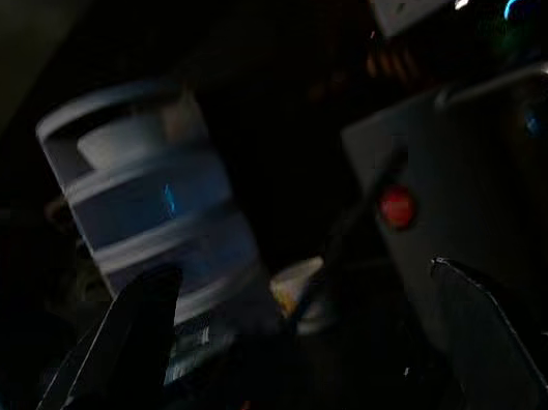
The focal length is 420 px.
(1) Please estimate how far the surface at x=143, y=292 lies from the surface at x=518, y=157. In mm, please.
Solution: 364 millimetres
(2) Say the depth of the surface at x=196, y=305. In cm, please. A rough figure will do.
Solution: 55 centimetres
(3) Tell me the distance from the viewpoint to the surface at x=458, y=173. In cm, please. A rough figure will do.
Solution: 35 centimetres
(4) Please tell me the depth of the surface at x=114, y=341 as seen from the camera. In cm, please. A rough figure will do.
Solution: 7 centimetres
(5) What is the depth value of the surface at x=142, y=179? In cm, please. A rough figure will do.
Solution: 57 centimetres
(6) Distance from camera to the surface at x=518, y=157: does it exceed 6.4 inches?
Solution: yes
